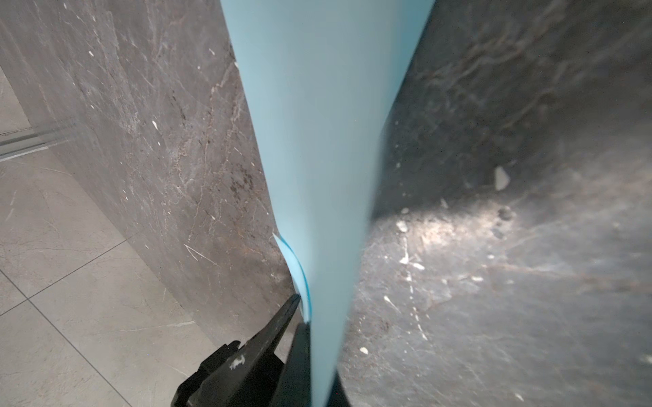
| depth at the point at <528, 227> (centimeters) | 7.1 |
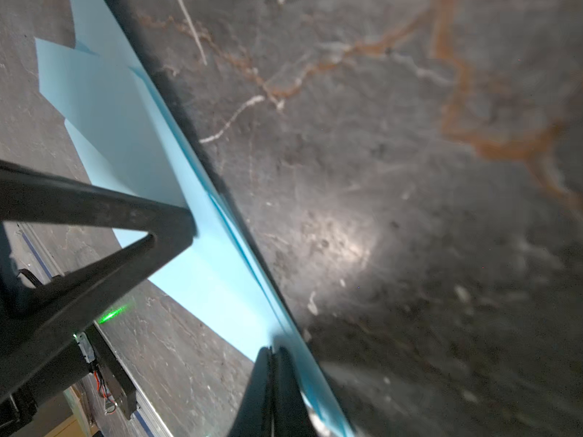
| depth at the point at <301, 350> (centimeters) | 8.8 |
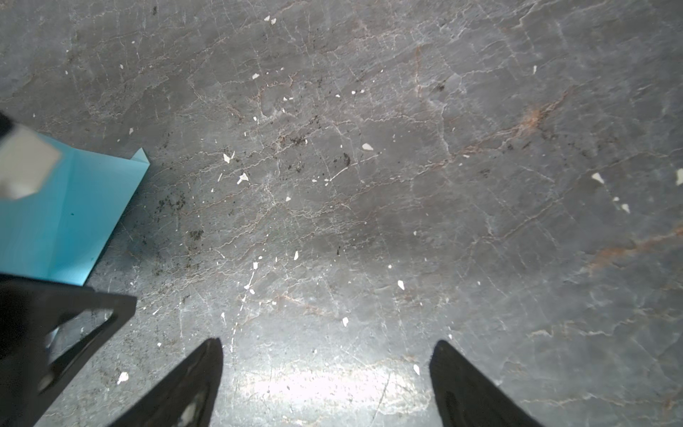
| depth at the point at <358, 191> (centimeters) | 19.4 |
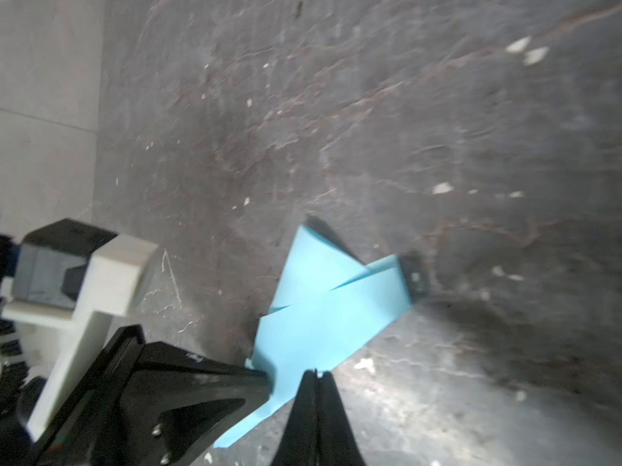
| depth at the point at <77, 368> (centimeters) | 13.7 |
